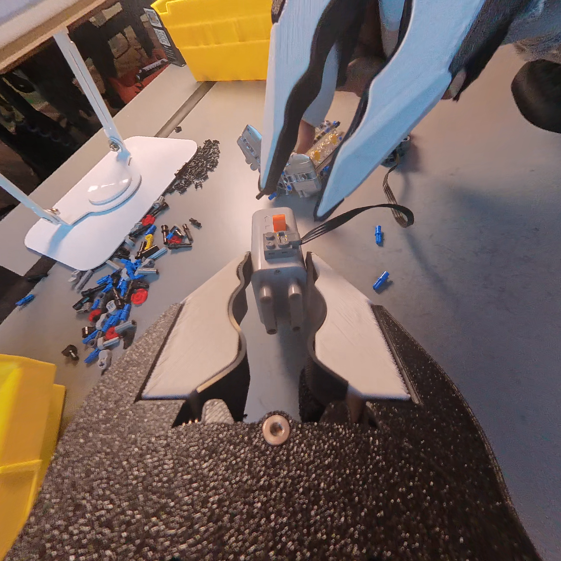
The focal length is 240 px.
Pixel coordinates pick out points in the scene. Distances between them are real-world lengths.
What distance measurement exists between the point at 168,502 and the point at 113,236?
0.305 meters

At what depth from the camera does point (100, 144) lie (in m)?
0.405

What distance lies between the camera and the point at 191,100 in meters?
0.409

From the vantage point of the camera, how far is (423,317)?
167 mm

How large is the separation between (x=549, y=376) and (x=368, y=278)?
116 millimetres

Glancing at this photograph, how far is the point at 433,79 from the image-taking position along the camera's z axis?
0.082m

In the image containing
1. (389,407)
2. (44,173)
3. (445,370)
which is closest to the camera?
(389,407)

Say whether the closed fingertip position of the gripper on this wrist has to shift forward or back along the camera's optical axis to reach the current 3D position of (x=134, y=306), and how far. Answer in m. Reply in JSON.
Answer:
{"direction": "forward", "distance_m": 0.073}

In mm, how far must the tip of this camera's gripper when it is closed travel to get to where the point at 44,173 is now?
2130

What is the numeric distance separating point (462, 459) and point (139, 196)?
36.5cm

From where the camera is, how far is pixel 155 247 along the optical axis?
0.811 ft

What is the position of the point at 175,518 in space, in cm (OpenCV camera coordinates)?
(-1.8, 4.1, 4.0)

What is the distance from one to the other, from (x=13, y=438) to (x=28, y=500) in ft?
0.119

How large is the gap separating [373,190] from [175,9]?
1.333 ft

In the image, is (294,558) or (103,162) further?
(103,162)

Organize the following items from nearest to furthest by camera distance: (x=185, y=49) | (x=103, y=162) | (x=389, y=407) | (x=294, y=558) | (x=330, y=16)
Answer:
(x=294, y=558)
(x=389, y=407)
(x=330, y=16)
(x=103, y=162)
(x=185, y=49)

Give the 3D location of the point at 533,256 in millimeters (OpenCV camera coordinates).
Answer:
(183, -17, 170)

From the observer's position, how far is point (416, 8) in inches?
3.18

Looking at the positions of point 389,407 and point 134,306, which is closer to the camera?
point 389,407

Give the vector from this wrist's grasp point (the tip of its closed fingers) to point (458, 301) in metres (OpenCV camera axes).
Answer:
(0.126, 0.030, 0.014)

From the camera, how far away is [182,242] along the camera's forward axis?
25.2 cm

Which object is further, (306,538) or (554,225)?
(554,225)

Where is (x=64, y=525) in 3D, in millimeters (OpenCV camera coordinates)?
(-37, 42, 41)

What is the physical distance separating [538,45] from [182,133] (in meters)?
0.387

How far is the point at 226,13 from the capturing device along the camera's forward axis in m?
0.320

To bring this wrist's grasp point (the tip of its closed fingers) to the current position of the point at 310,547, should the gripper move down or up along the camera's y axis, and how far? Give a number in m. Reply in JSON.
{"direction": "down", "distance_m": 0.057}

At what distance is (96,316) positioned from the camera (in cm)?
22.1
